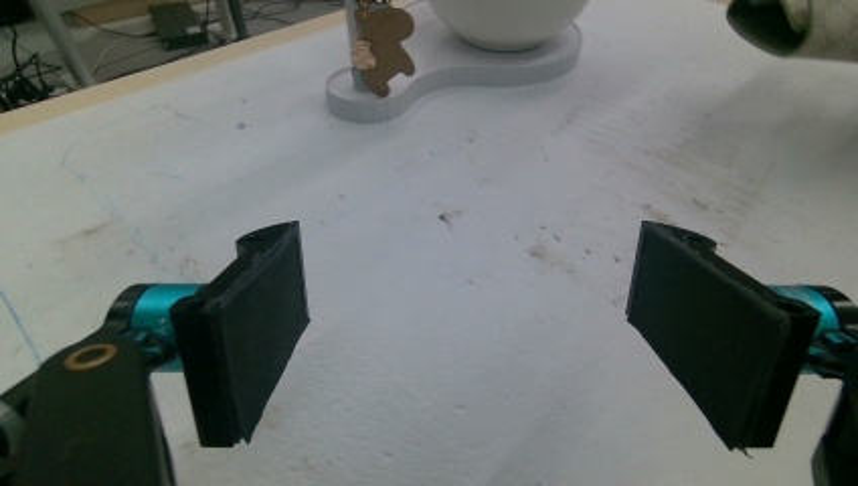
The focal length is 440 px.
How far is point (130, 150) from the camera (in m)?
0.265
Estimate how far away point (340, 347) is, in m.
0.177
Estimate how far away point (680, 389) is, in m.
0.169
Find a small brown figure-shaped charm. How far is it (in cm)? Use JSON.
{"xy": [385, 23], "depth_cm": 25.8}
